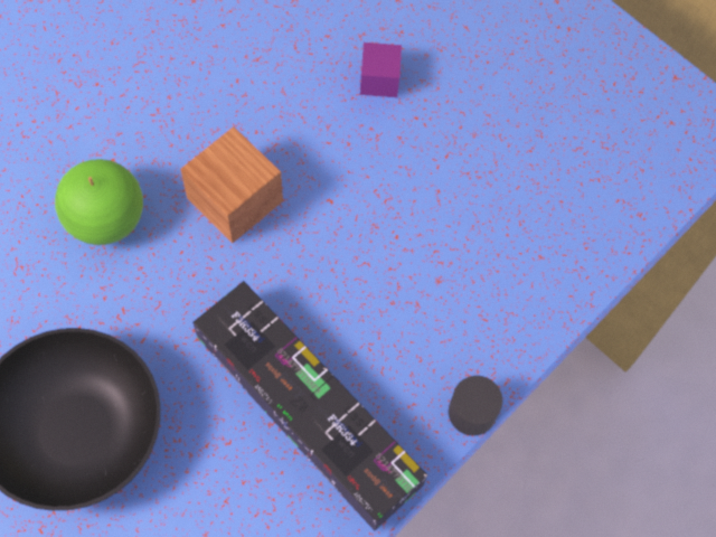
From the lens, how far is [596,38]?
3.471 feet

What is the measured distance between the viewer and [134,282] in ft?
3.15

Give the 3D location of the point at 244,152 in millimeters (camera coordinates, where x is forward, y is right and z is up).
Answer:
(945, -87, 89)

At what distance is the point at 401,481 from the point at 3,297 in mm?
341

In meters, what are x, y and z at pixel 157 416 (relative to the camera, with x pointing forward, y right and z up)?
(0.879, -0.143, -0.106)

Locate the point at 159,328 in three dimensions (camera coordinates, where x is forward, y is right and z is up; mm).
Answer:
(947, -153, -46)

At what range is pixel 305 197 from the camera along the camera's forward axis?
0.99m

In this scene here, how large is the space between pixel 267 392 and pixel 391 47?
311mm

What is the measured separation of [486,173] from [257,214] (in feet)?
0.63

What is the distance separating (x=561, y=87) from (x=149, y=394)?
430 mm

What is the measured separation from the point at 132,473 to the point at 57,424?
86 millimetres

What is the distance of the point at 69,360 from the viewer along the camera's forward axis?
0.92 metres

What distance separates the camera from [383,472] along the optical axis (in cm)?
87.1

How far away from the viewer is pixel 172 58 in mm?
1038

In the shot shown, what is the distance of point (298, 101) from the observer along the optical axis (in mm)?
1026

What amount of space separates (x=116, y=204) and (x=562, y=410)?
112.4 cm

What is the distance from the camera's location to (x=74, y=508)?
853 mm

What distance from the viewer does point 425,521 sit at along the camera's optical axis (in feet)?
5.99
